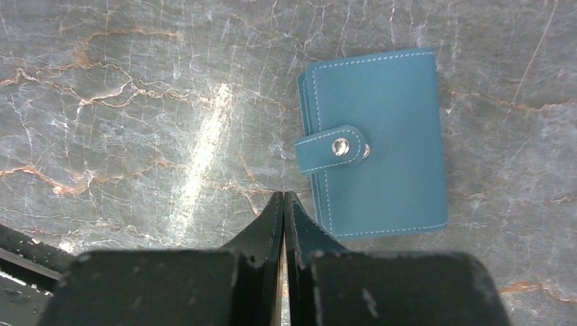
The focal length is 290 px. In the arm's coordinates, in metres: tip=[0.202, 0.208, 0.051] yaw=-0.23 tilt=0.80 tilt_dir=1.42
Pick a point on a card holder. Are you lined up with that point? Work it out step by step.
Card holder: pixel (381, 142)
Spot straight below the gripper: (290, 184)
Offset right in the picture ≈ 0.052 m
Offset up in the picture ≈ 0.028 m
Picture right, in the arm's axes = (cos(yaw), sin(yaw)) = (cos(-0.23), sin(-0.23)) = (0.974, -0.228)
Picture up, in the arm's axes = (-sin(yaw), cos(yaw)) = (0.228, 0.974)
Move = offset right × picture right + offset up × picture up = 0.052 × (0.974, -0.228) + 0.028 × (0.228, 0.974) = (0.057, 0.015) m
Target = tip + move = (0.202, 0.208) + (0.057, 0.015) = (0.259, 0.223) m
Length of the move = √(0.057² + 0.015²) = 0.059 m
Lined up (within 0.02 m)? 0.059 ≥ 0.02, so no
